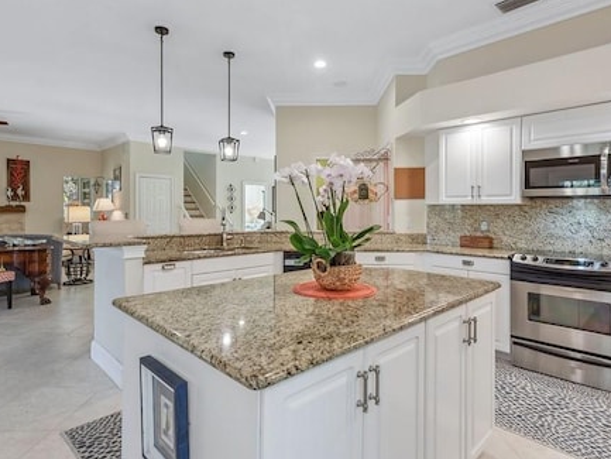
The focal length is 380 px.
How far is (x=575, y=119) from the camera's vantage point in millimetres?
2949

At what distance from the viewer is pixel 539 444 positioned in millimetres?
2121

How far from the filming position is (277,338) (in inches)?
46.2

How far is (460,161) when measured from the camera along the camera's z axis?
12.0 ft

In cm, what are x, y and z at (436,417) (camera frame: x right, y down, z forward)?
(53, 75, 154)

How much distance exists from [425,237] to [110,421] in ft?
10.7

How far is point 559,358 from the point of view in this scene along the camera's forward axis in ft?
9.46

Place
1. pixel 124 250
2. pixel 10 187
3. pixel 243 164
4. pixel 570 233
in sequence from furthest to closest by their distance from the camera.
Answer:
pixel 243 164 → pixel 10 187 → pixel 570 233 → pixel 124 250

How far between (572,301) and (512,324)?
0.48 meters

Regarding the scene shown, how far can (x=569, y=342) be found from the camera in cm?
283

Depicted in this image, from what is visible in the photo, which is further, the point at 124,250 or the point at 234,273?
the point at 234,273

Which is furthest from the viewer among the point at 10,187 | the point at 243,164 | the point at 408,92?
the point at 243,164

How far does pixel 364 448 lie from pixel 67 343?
11.9 feet

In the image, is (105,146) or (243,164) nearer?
(105,146)

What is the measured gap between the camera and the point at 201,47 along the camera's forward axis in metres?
3.67

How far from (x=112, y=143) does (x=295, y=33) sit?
6474 millimetres

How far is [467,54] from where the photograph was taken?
3481 mm

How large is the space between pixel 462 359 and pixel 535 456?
875 millimetres

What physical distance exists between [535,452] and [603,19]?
303cm

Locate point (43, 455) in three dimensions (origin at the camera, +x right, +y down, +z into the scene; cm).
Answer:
(-140, 121, 210)

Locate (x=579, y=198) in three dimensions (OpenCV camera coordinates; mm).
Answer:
(2327, -265, 3200)

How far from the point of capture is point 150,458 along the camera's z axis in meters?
1.35

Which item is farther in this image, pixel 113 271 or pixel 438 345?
pixel 113 271
